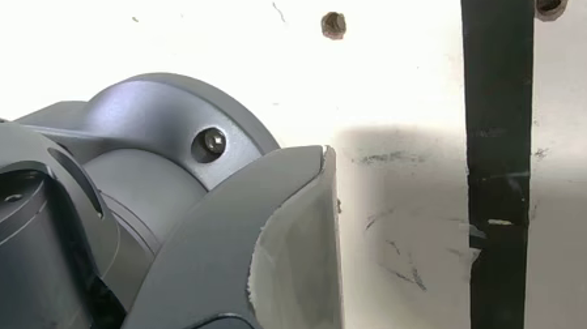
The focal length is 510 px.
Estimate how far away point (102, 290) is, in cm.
13.7
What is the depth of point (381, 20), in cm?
16.2
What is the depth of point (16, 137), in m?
0.127
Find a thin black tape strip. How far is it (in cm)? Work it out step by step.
Position in the image: (497, 0)
Edge pixels: (469, 166), (529, 168)
Size in the image = √((529 - 469)² + (168 - 166)²) = 60 px
Real size ≈ 1.9 cm
Depth = focal length × real size / size in the image = 510 × 1.9 / 60 = 16.1 cm
